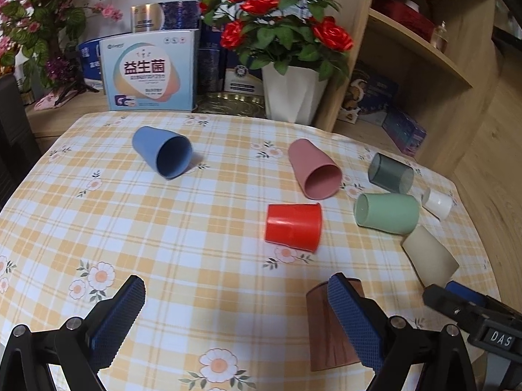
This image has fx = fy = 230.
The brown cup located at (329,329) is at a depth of 20.4 centimetres.
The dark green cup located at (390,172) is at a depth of 37.0 centimetres.
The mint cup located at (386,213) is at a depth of 29.0 centimetres.
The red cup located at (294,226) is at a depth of 25.5 centimetres.
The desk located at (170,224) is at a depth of 29.5 centimetres.
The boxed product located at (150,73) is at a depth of 48.6 centimetres.
